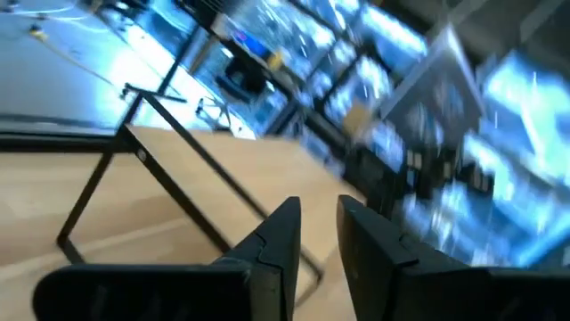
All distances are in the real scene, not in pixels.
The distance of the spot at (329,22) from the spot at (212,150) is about 8 feet.
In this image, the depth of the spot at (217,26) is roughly 8 feet.
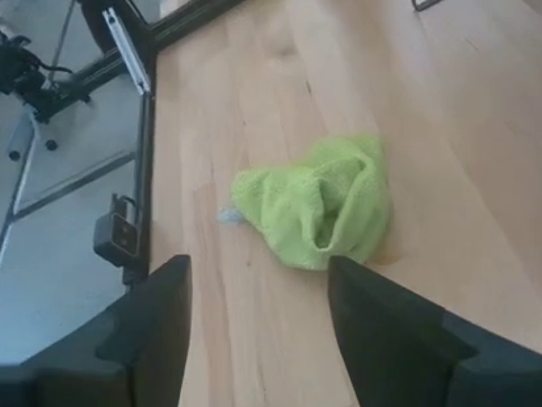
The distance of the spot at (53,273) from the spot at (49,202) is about 2 feet.
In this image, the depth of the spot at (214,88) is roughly 2 feet.
